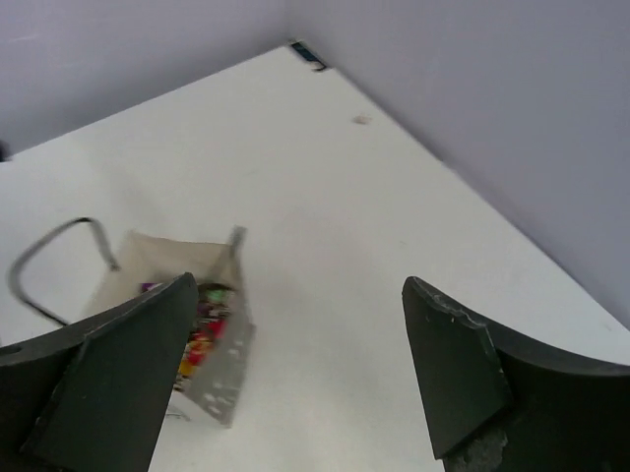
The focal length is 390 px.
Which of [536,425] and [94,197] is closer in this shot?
[536,425]

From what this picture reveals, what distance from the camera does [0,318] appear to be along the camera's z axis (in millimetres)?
502

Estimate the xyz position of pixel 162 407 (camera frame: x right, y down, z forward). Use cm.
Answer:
(-4.8, 5.2, 11.9)

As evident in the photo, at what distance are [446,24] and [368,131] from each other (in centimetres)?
21.6

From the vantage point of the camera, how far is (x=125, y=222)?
1.915ft

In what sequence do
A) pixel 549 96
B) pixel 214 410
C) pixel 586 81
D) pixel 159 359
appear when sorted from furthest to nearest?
pixel 549 96 → pixel 586 81 → pixel 214 410 → pixel 159 359

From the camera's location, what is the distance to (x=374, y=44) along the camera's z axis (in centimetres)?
67.5

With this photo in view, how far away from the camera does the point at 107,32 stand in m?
0.64

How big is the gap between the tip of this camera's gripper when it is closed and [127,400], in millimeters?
71

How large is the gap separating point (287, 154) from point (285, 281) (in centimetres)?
23.9

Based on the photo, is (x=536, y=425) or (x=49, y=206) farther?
(x=49, y=206)

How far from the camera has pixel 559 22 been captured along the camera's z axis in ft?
1.39

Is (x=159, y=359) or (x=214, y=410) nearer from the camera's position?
(x=159, y=359)

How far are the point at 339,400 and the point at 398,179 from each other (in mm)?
367

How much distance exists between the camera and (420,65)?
2.017 feet

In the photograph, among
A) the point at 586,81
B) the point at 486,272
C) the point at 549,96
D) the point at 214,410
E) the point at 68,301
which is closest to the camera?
the point at 214,410

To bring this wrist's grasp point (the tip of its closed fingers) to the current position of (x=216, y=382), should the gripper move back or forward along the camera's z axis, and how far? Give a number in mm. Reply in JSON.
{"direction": "forward", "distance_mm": 209}

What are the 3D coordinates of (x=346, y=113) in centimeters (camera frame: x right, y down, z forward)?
(6.0, -24.3, 72.7)

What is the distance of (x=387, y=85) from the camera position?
70.3 cm

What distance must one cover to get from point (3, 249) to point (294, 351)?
44.8 centimetres

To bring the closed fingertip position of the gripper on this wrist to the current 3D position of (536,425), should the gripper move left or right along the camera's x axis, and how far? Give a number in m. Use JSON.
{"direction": "right", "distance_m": 0.042}

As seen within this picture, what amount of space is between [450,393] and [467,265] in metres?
0.51

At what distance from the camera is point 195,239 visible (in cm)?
57.7

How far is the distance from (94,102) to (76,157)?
0.441 ft

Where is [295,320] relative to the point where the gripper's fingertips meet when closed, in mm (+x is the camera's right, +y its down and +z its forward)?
(-20, 89, 373)

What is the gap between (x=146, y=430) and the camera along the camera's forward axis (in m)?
0.11

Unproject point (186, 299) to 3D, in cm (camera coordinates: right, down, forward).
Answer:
(-4.7, 2.1, 14.1)
